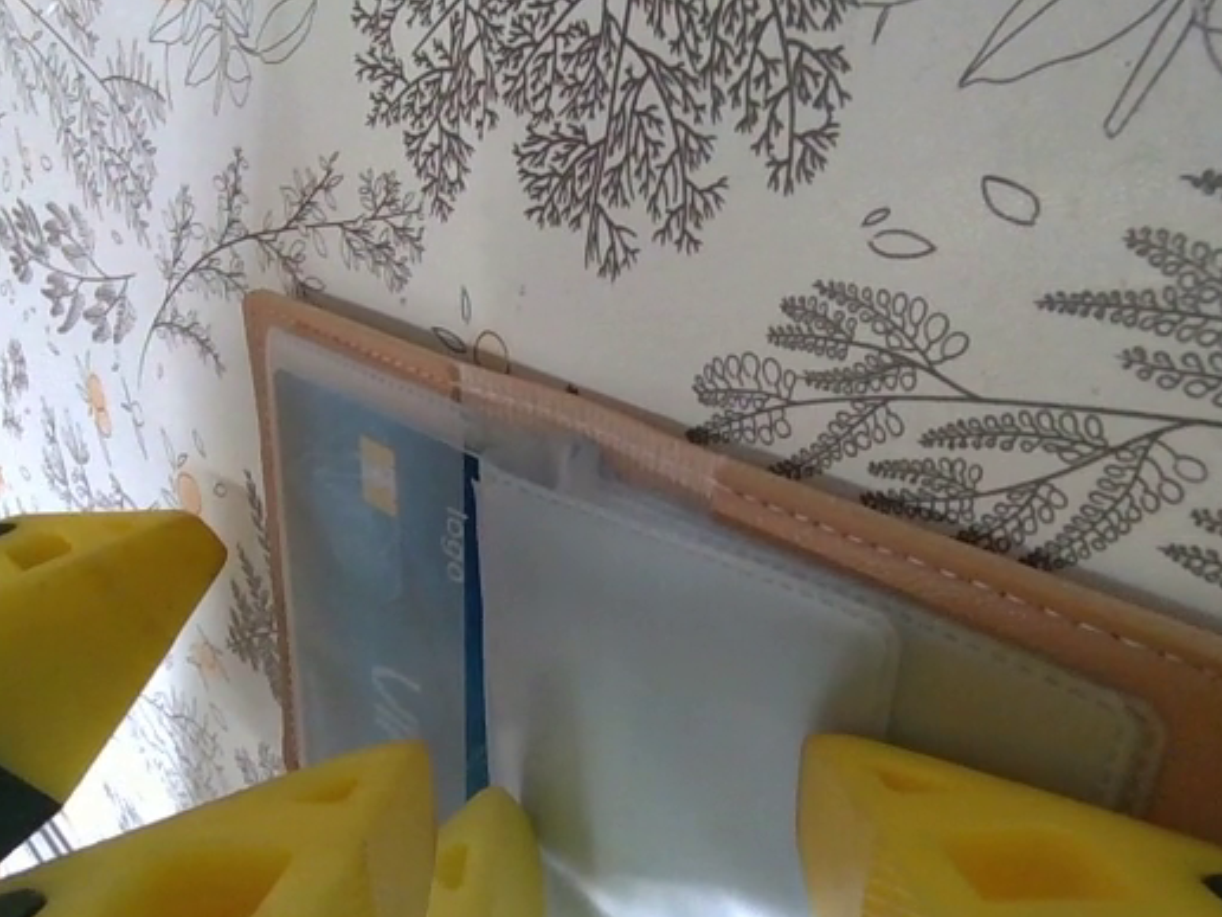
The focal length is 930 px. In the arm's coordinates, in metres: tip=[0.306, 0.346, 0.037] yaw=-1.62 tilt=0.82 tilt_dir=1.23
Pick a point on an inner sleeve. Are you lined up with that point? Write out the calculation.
Inner sleeve: pixel (671, 669)
Where the gripper would land if it went straight down: (727, 717)
Gap right in the picture: about -0.008 m
Gap up in the picture: about 0.004 m
Picture right, in the arm's axes = (cos(yaw), sin(yaw)) = (cos(-1.62), sin(-1.62)) = (-0.049, -0.999)
Picture up, in the arm's axes = (-sin(yaw), cos(yaw)) = (0.999, -0.049)
Move = gap right * picture right + gap up * picture up = -0.008 * (-0.049, -0.999) + 0.004 * (0.999, -0.049) = (0.004, 0.008) m
Goal = tip + move = (0.306, 0.346) + (0.004, 0.008) = (0.310, 0.354) m
Length of the move = sqrt(0.004^2 + 0.008^2) = 0.009 m
Lined up (within 0.02 m)? 0.009 < 0.02, so yes
